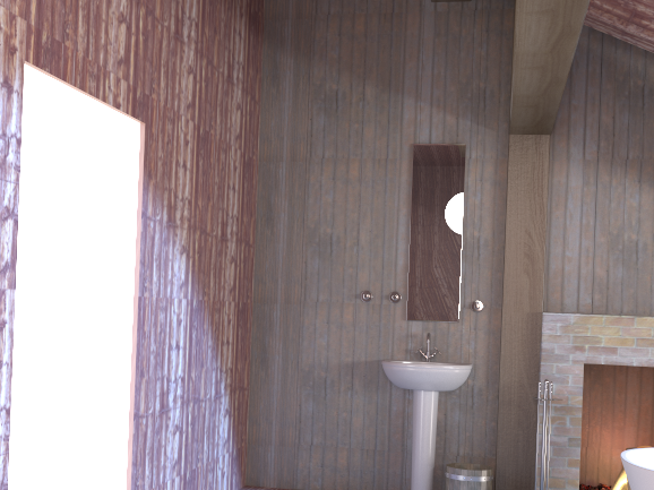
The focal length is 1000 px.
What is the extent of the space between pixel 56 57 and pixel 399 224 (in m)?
3.41

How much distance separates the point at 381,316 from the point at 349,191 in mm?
890

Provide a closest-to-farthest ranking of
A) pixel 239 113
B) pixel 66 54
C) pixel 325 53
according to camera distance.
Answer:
1. pixel 66 54
2. pixel 239 113
3. pixel 325 53

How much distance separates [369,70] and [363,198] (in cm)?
88

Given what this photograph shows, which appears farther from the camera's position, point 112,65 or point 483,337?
point 483,337

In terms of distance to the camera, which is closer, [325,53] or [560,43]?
[560,43]

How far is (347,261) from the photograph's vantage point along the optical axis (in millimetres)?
6978

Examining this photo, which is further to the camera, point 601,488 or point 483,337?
point 601,488

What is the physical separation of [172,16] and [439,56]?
229cm

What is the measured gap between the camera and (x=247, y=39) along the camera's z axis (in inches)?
267

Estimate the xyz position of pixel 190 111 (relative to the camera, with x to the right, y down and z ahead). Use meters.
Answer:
(-0.77, -0.75, 5.63)

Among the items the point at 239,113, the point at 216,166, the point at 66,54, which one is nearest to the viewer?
the point at 66,54

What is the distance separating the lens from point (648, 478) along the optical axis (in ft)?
13.8

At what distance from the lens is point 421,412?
6565 millimetres

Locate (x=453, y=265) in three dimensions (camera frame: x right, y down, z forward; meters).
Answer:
(0.84, 0.14, 6.83)

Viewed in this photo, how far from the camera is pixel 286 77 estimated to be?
714cm

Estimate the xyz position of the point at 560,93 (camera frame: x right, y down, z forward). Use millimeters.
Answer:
(1231, -797, 5488)

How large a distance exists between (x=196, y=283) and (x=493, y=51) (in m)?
2.65

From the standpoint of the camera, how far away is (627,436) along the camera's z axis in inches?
304

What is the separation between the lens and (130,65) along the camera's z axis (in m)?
4.75

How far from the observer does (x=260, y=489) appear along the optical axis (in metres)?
6.86

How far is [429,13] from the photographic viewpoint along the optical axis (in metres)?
7.00

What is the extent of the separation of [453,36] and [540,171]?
110 centimetres
